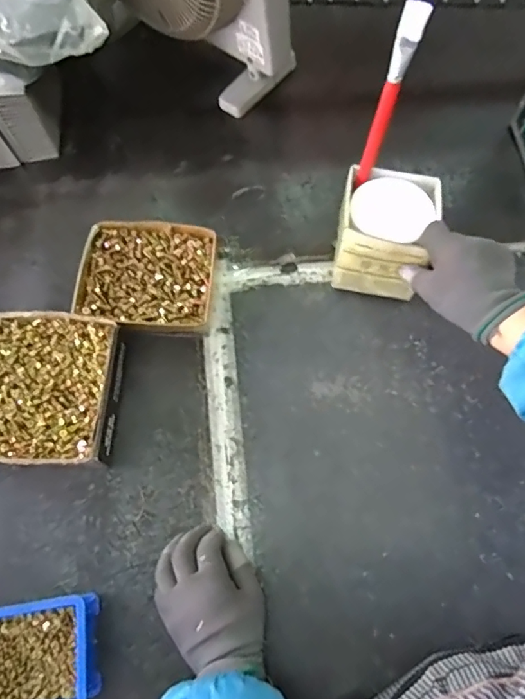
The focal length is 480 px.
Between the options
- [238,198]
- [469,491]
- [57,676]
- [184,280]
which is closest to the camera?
[57,676]

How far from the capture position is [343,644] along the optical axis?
0.499 m

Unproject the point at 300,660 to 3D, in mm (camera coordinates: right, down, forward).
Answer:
(39, 320, 497)

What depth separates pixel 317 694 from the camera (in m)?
0.489

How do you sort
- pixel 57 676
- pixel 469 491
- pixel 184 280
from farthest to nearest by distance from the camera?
pixel 184 280 → pixel 469 491 → pixel 57 676

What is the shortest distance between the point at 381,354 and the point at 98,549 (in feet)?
1.322

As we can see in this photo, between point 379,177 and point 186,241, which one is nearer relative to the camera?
point 379,177

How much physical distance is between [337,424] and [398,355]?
4.79 inches

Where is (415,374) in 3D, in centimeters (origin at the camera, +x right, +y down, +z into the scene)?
(19.2, 3.1, 60.8)

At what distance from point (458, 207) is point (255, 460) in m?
0.457

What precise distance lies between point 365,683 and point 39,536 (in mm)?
376

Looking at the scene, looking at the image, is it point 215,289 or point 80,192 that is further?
point 80,192

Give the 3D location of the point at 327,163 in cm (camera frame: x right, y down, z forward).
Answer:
(9.8, -28.0, 72.9)

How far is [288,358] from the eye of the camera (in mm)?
611

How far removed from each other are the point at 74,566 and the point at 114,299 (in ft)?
1.037

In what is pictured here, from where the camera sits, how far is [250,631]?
0.471m

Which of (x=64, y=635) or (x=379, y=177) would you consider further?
(x=379, y=177)

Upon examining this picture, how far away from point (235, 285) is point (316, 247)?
0.415 ft

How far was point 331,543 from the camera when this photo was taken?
1.744 ft

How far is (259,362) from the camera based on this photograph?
0.608 meters

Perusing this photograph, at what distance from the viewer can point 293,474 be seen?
0.558 meters

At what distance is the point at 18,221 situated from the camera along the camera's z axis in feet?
2.283

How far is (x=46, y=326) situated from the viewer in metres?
0.587
